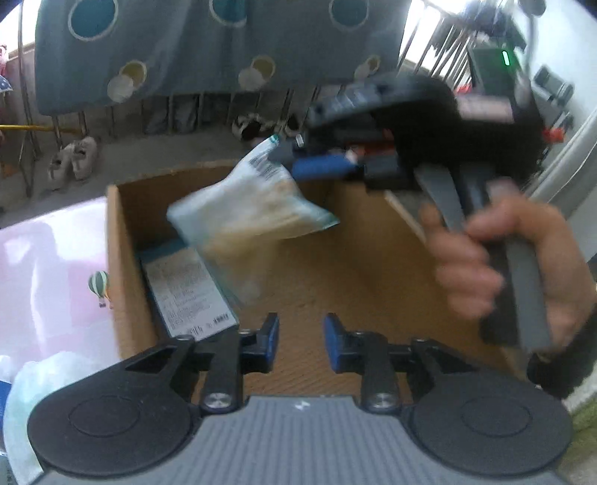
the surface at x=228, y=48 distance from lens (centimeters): 87.4
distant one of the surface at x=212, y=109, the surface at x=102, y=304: surface at x=212, y=109
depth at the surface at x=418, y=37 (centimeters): 110.4
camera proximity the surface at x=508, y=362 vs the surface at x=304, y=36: surface at x=508, y=362
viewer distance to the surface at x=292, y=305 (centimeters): 32.7
